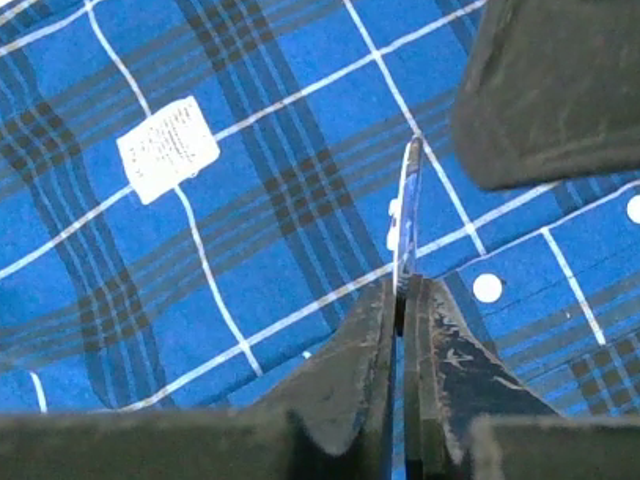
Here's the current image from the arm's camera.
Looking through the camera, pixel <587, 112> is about 82 mm away.
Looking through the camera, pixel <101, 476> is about 34 mm away.
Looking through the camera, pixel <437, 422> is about 72 mm away.
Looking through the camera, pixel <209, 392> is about 341 mm away.
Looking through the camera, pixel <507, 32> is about 88 mm away.
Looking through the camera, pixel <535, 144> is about 90 mm away.
